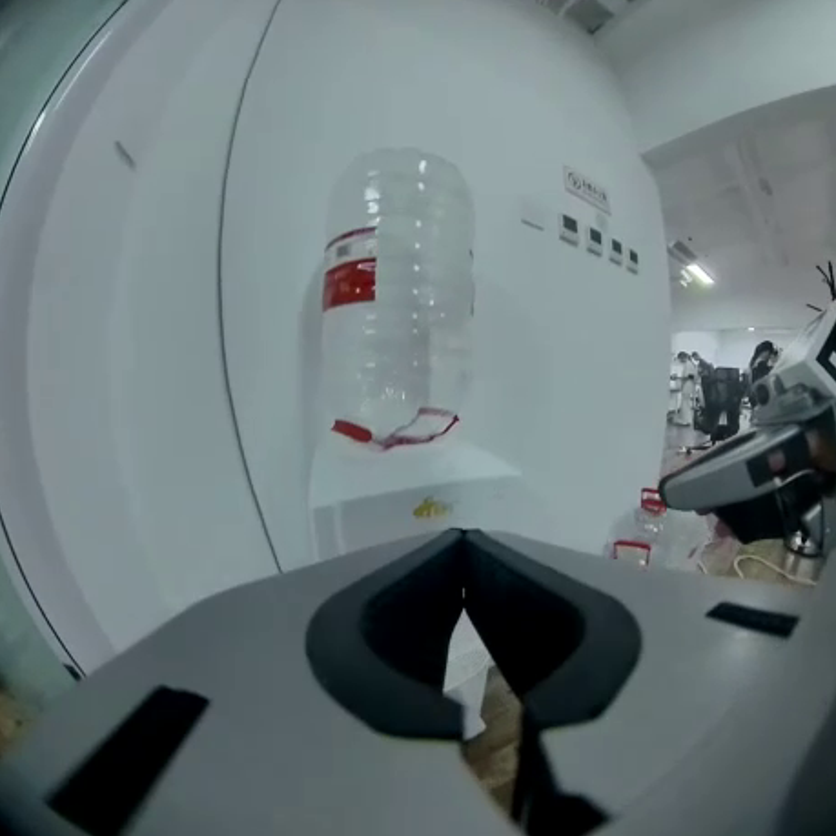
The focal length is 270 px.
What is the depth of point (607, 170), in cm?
86.1
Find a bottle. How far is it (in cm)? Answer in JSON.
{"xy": [397, 261], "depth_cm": 32.8}
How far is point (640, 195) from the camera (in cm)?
97.9
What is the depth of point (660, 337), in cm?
109.0
